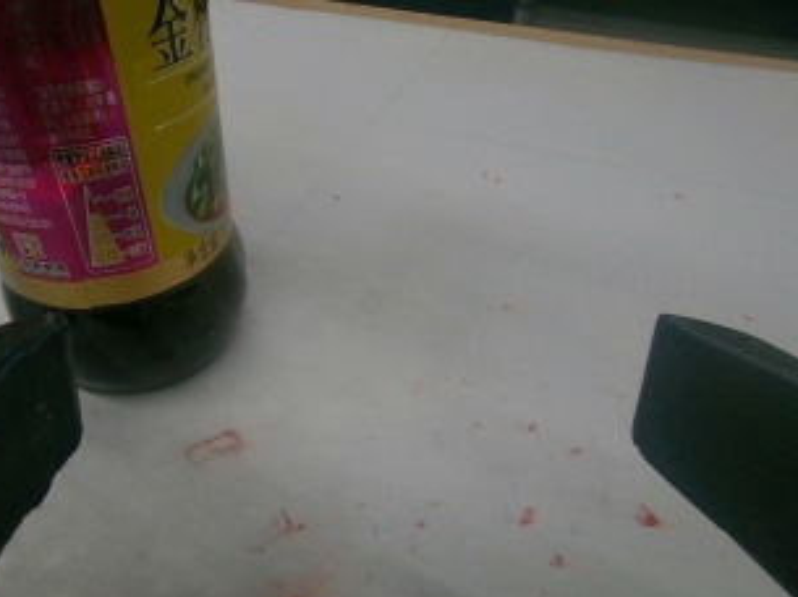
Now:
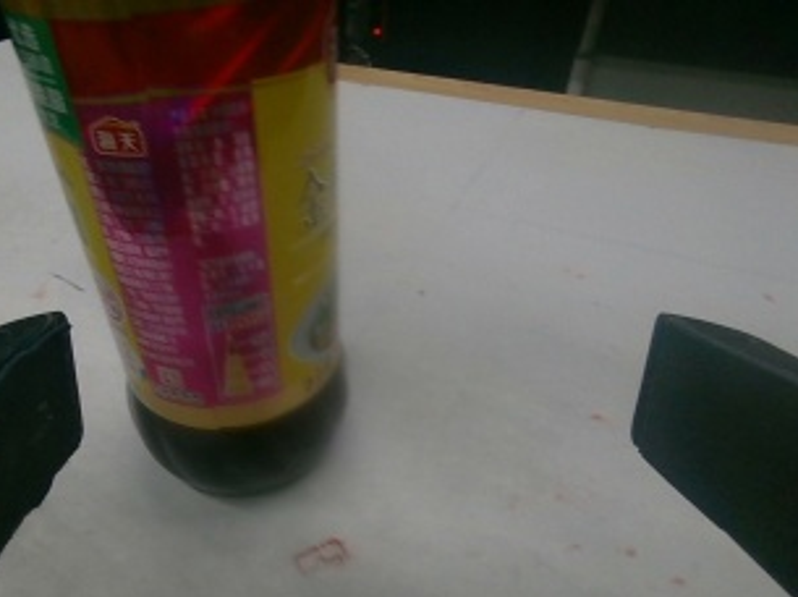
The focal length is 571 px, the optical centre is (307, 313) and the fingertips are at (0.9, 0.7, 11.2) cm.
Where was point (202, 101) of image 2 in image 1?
out of view
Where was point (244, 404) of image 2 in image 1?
[116, 277]
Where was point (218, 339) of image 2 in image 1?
[73, 192]
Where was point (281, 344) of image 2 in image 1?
[150, 204]
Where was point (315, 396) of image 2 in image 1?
[200, 275]
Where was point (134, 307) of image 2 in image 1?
out of view
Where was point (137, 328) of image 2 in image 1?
out of view
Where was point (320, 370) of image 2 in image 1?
[204, 244]
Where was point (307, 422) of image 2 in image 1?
[197, 308]
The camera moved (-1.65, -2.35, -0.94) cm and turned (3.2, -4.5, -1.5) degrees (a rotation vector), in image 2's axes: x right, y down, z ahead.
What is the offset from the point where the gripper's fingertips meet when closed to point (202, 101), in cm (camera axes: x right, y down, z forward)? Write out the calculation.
Match in image 1: out of view, so can't triangulate
Estimated depth ≈ 9.2 cm
Right of the camera = (x - centre x) * depth / focal length = (202 - 307) * 9.2 / 571 = -1.7 cm
Down from the camera = (y - centre y) * depth / focal length = (101 - 313) * 9.2 / 571 = -3.4 cm
Offset = (right, down, depth) - fingertips = (-1.7, -3.4, 9.2) - (0.9, 0.7, 11.2) = (-2.6, -4.1, -2.0) cm
Would the fingertips close on that exact spot? no
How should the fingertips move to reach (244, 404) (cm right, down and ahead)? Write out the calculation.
Match in image 1: (116, 277)
Lens distortion: small
Corrected for the turn = (116, 277) rotated by (-3.2, 4.5, 1.5) degrees = (166, 305)
Disparity in y = 305 - 404 = -99 px
Pixels from centre = 305 - 313 = -8 px
Depth = (focal length * move down - pixels from centre * move ahead) / disparity = (571 * (-2.35) - (-8) * (-0.94)) / (-99) = (-1341.85 - 7.52) / (-99) = -1349.37 / (-99) = 13.6 cm
Right of the camera = (x - centre x) * depth / focal length = (244 - 307) * 13.6 / 571 = -1.5 cm
Down from the camera = (y - centre y) * depth / focal length = (404 - 313) * 13.6 / 571 = 2.2 cm
Offset = (right, down, depth) - fingertips = (-1.5, 2.2, 13.6) - (0.9, 0.7, 11.2) = (-2.4, 1.5, 2.4) cm
Would the fingertips close on that exact spot? no
